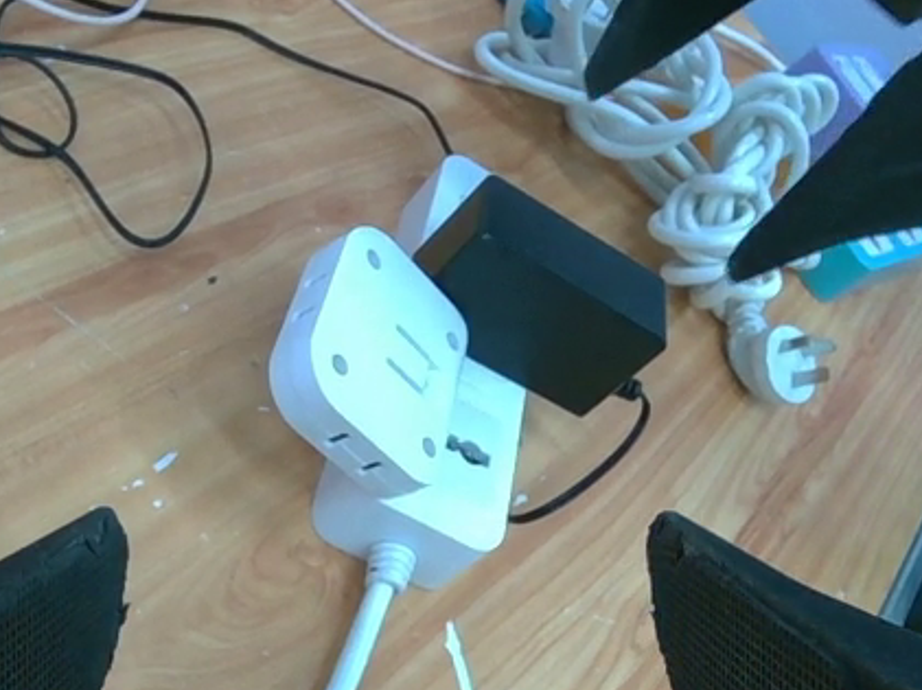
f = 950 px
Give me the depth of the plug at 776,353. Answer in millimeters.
About 409 millimeters
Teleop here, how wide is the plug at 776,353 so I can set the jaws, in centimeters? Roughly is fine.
About 4 centimeters
